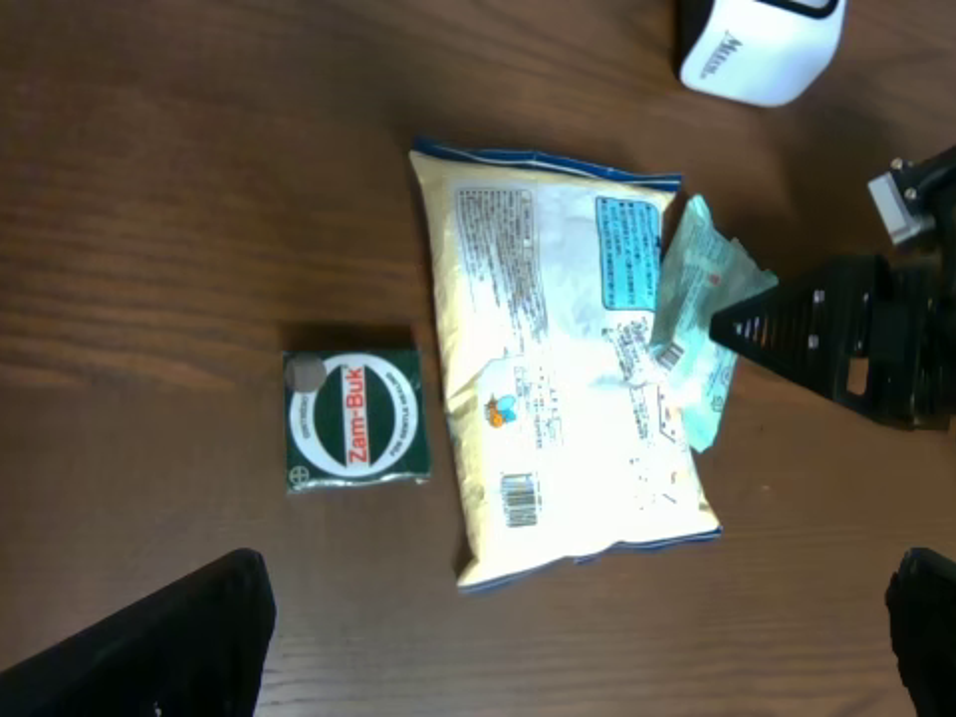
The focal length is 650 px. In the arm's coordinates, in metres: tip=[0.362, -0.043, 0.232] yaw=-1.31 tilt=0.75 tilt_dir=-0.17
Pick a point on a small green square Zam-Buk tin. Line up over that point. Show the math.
Small green square Zam-Buk tin: pixel (355, 389)
Spot straight below the gripper: (394, 523)
Error right in the image ≈ -0.023 m
Error up in the image ≈ 0.060 m
Image right, in the arm's axes = (cos(yaw), sin(yaw)) = (cos(-1.31), sin(-1.31)) = (0.258, -0.966)
Image up, in the arm's axes = (-sin(yaw), cos(yaw)) = (0.966, 0.258)
Move = error right × image right + error up × image up = -0.023 × (0.258, -0.966) + 0.060 × (0.966, 0.258) = (0.052, 0.038) m
New position = tip + move = (0.362, -0.043) + (0.052, 0.038) = (0.414, -0.005) m
Length of the move = √(0.052² + 0.038²) = 0.064 m
Lined up already (within 0.02 m)? 0.064 ≥ 0.02, so no
